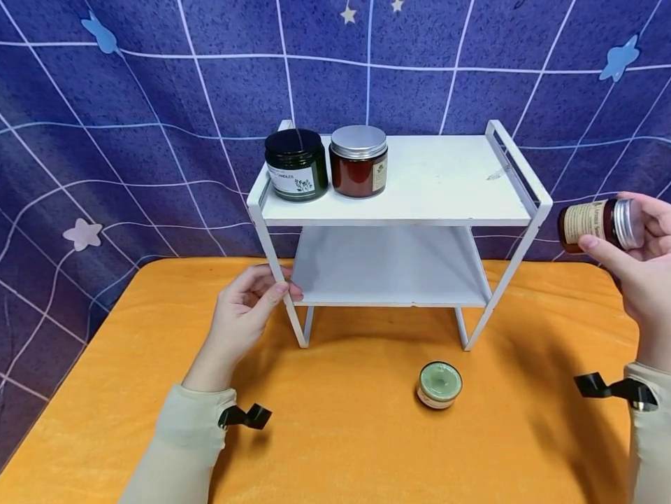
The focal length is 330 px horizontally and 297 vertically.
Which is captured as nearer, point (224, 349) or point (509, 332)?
point (224, 349)

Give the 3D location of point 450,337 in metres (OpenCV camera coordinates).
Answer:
(0.206, 0.169, 0.582)

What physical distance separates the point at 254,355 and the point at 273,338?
0.044 m

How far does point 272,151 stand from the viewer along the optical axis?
333 millimetres

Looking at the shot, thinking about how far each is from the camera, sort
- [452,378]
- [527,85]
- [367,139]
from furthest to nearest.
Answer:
[452,378] > [527,85] > [367,139]

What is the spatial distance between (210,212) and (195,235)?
0.086 meters

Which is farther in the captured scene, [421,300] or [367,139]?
[421,300]

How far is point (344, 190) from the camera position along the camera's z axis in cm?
36.0

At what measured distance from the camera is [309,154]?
33.4 centimetres

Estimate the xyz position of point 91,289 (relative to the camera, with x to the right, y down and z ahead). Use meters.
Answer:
(-0.480, 0.081, 0.700)

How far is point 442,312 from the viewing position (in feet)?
2.033

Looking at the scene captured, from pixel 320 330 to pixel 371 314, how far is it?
9.9 centimetres

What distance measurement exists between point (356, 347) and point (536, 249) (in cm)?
43.3

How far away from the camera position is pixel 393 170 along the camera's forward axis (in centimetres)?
39.7

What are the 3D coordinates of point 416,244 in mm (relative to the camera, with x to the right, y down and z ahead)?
(131, -13, 531)

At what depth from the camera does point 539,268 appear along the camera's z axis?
676mm

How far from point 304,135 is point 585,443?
23.06 inches

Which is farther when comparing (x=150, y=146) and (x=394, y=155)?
(x=150, y=146)

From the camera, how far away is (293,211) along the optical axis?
35.4 cm

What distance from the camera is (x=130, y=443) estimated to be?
0.505 meters

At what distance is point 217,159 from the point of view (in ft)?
1.702

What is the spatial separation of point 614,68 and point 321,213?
16.15 inches

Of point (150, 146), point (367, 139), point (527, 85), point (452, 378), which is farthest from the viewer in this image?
point (150, 146)
